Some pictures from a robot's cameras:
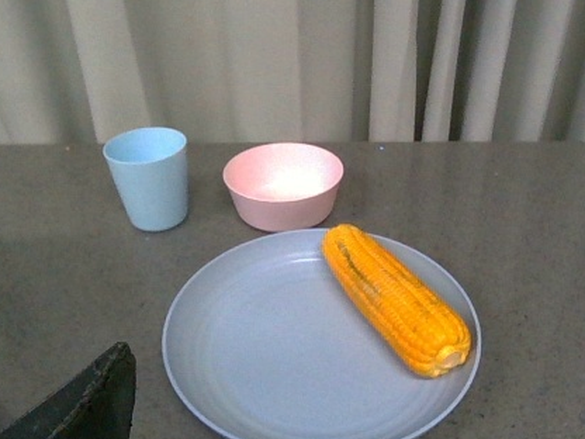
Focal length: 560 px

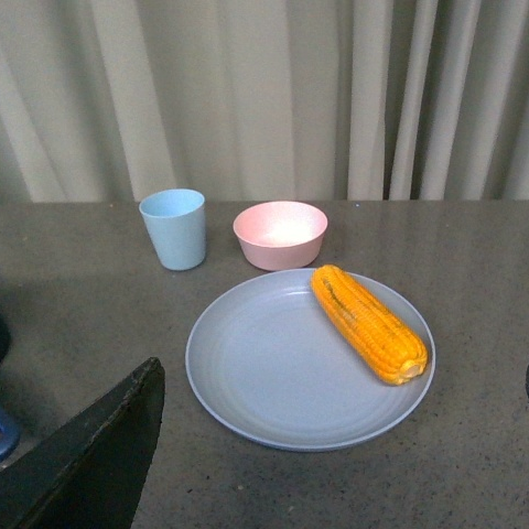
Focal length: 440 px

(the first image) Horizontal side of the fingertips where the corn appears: right
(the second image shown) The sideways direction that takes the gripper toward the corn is right.
